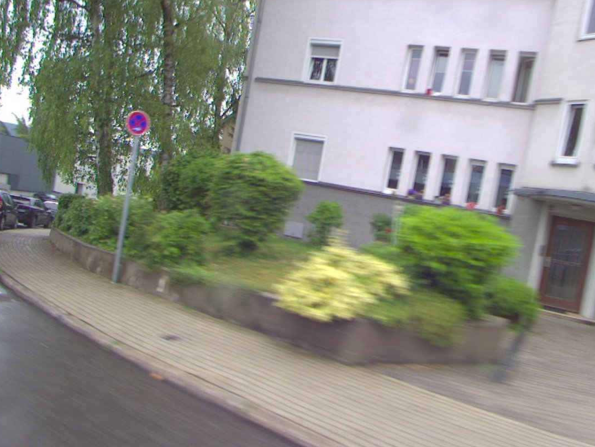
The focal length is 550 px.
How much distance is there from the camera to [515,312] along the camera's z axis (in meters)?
9.55

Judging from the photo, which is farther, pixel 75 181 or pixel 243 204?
pixel 75 181

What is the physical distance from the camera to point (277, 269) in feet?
30.9

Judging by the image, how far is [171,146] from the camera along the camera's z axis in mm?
15536

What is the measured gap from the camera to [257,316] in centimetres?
717

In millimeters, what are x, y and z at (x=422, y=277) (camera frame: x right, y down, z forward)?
(1661, 697, 7095)

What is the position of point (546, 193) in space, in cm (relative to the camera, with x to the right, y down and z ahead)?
(564, -66, 1190)

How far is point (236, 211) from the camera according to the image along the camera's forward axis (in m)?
9.77

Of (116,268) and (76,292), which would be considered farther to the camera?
(116,268)

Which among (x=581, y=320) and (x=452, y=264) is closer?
(x=452, y=264)

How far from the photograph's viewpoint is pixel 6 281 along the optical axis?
9636 mm

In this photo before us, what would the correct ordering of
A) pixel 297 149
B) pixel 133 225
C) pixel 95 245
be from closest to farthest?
pixel 133 225
pixel 95 245
pixel 297 149

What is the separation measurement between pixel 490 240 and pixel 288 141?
465 inches

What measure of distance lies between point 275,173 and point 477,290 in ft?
14.7

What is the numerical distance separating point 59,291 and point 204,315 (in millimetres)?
2664

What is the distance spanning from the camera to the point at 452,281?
21.6ft

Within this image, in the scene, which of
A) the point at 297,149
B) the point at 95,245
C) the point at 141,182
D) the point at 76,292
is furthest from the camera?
the point at 141,182

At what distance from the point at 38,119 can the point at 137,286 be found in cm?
1019

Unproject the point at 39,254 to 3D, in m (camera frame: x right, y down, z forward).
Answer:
(-6.34, 0.74, 14.19)

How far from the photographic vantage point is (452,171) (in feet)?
61.5

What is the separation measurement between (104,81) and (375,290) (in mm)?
12082

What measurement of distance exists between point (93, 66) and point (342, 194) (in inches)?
297

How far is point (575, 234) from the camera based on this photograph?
41.5 feet
